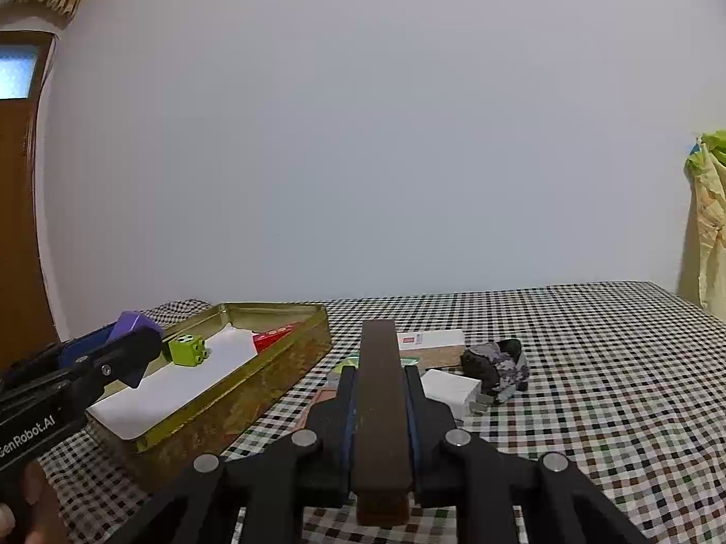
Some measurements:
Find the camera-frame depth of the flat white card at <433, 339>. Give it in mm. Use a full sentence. Relative to the camera, the flat white card at <433, 339> sits at a depth of 304 mm.
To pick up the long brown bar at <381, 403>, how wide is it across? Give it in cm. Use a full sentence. The width across the long brown bar at <381, 403> works out to 1.7 cm.
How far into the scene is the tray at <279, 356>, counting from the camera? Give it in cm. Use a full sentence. The range from the camera to the tray at <279, 356> is 27.1 cm.
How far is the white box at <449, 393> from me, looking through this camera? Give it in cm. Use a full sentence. The white box at <449, 393> sits 22.1 cm from the camera.
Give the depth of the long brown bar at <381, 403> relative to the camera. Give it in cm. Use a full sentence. The distance between the lens and the long brown bar at <381, 403> is 9.7 cm.
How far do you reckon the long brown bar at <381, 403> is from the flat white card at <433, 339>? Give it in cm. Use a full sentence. Measured point to point, the long brown bar at <381, 403> and the flat white card at <433, 339> are 21.4 cm apart.
